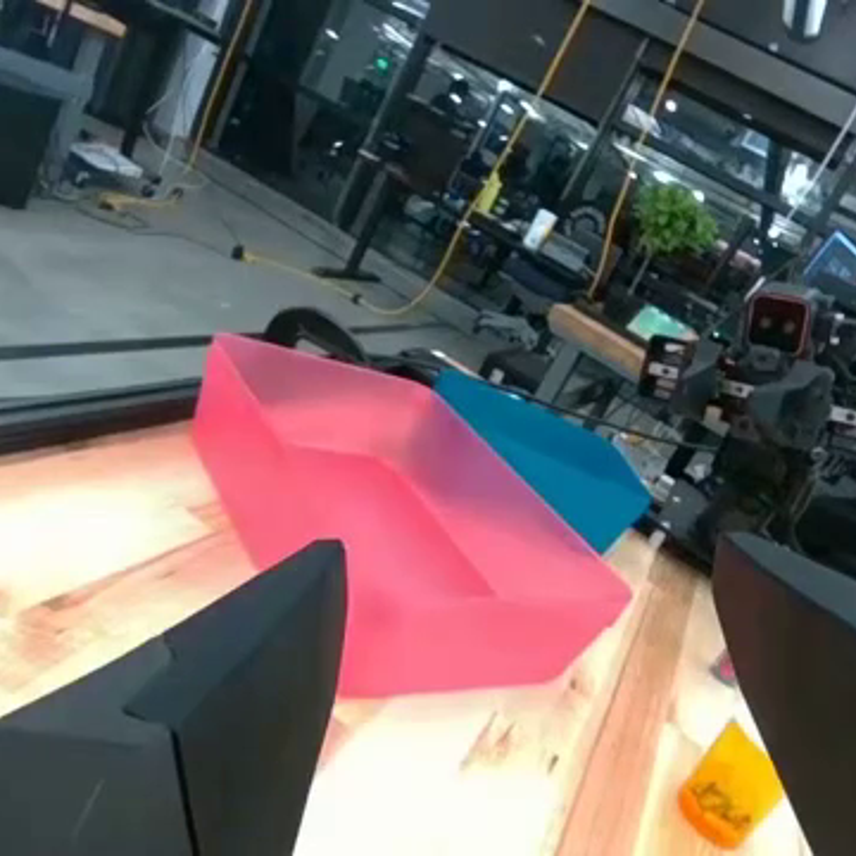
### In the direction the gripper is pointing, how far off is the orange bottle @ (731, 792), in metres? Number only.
0.213

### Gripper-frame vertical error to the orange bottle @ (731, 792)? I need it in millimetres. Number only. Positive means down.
254

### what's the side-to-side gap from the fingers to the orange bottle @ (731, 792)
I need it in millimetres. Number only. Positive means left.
-131

